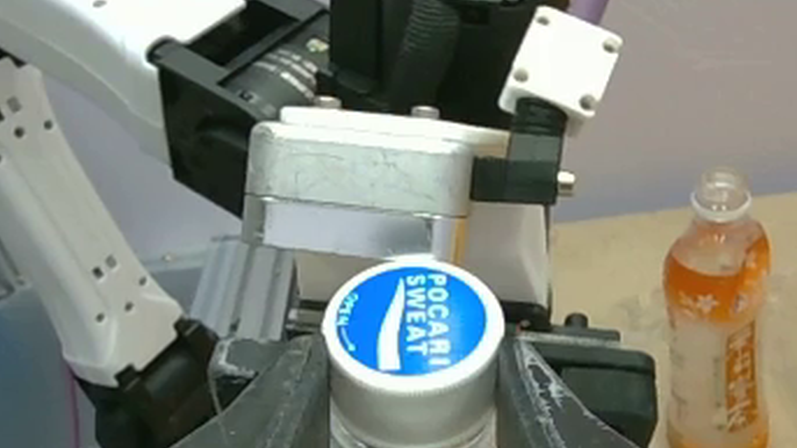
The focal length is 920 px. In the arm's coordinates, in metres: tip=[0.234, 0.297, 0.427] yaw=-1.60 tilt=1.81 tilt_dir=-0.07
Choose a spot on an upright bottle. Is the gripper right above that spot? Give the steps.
Upright bottle: at (719, 335)
Where the gripper would land: (414, 353)
Offset right in the image ≈ 0.123 m
Offset up in the image ≈ 0.271 m
Image right, in the arm's axes = (cos(yaw), sin(yaw)) = (cos(-1.60), sin(-1.60)) = (-0.029, -1.000)
Image up, in the arm's axes = (-sin(yaw), cos(yaw)) = (1.000, -0.029)
Move = offset right × image right + offset up × image up = 0.123 × (-0.029, -1.000) + 0.271 × (1.000, -0.029) = (0.267, -0.131) m
Goal = tip + move = (0.234, 0.297) + (0.267, -0.131) = (0.501, 0.166) m
Distance to move = √(0.267² + (-0.131)²) = 0.297 m
Lined up (within 0.02 m)? 0.297 ≥ 0.02, so no
